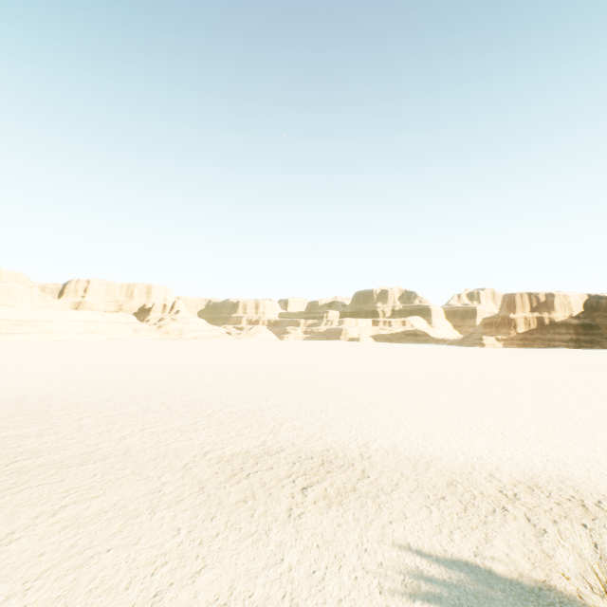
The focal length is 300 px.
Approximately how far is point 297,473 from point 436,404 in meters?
11.1

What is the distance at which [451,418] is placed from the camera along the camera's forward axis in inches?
543

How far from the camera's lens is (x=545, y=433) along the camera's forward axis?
11914 millimetres

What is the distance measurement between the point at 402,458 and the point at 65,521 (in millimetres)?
8458

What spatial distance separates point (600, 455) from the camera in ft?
32.3

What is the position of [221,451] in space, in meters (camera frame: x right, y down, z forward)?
(-2.59, 4.68, 9.58)

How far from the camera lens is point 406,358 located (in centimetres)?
4444

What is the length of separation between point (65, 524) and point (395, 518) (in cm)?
658

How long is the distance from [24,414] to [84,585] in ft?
40.5

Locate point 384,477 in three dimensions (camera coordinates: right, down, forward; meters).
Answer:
(2.16, 4.64, 8.09)

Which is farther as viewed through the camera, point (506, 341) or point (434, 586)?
point (506, 341)

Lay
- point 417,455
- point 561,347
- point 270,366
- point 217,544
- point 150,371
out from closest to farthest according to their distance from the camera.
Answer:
point 217,544
point 417,455
point 150,371
point 270,366
point 561,347

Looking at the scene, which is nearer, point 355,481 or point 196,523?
point 196,523

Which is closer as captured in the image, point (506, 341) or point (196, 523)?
point (196, 523)

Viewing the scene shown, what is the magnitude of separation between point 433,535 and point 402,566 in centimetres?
117

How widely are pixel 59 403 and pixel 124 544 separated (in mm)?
13341

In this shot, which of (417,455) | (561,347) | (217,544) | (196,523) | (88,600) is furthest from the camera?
(561,347)

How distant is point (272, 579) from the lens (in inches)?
186

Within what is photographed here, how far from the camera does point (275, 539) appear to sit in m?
5.63

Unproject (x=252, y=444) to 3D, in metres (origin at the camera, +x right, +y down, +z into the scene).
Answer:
(-1.72, 4.76, 10.27)

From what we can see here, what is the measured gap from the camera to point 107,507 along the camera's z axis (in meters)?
6.51

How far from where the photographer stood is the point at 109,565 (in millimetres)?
4930

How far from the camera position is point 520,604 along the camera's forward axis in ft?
14.3
